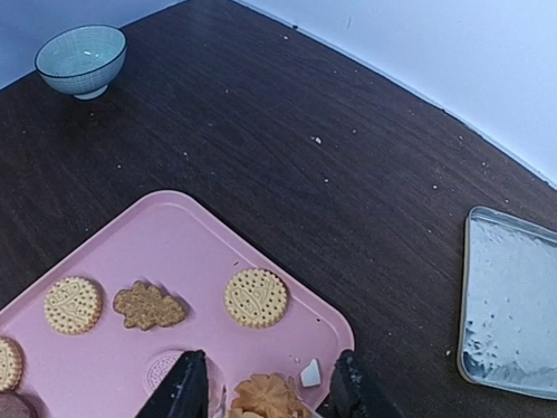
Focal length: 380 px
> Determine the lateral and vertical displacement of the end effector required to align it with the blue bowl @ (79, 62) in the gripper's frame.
Left: 9.1 inches and up: 1.3 inches
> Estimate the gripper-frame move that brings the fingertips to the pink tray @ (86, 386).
Left: 5.1 inches, down: 5.8 inches and forward: 3.0 inches
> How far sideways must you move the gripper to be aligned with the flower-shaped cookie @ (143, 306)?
Left: 3.6 inches
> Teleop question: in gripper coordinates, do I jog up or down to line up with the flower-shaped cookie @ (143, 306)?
Down
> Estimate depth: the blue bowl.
16.7 inches
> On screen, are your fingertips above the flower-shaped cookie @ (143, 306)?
No
